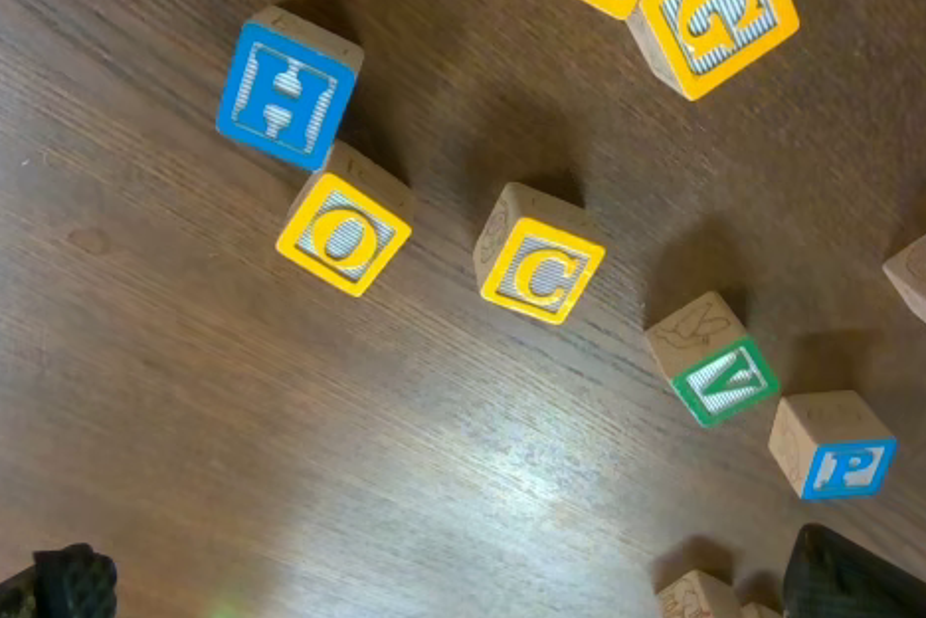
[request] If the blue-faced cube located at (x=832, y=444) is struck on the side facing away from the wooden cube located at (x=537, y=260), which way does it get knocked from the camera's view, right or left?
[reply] Left
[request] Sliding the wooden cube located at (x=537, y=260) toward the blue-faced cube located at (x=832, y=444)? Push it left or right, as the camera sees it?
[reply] Right
